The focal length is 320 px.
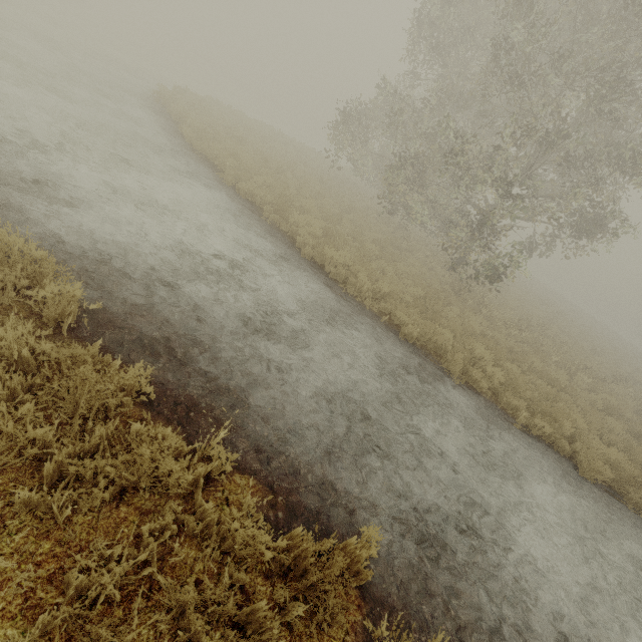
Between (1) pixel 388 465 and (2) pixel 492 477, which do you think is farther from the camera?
(2) pixel 492 477

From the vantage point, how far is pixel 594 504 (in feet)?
23.1

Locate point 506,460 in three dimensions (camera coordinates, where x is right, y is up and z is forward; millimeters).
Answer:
(3842, -2905, 6664)

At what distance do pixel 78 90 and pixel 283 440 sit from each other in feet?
49.2

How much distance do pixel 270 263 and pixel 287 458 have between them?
5.45 m

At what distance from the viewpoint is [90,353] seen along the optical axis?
3473 millimetres

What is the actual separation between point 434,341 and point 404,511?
513 cm

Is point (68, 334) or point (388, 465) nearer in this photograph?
point (68, 334)

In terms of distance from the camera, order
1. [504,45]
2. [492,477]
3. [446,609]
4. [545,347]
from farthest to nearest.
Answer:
[545,347]
[504,45]
[492,477]
[446,609]

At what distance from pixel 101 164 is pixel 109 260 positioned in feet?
14.9

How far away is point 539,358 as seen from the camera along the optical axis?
11.6m

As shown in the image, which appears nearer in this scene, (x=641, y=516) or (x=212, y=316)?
(x=212, y=316)

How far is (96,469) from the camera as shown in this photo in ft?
8.94

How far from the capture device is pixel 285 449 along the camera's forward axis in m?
4.22

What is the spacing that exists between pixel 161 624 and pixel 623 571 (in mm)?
7850

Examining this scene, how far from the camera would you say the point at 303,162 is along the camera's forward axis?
2077cm

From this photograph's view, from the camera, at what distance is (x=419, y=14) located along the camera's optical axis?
1380 cm

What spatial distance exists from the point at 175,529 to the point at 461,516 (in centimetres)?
419

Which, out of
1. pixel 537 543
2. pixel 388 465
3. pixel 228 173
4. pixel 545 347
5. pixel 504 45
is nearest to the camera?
pixel 388 465

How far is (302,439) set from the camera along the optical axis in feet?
14.7

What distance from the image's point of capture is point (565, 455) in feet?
26.4
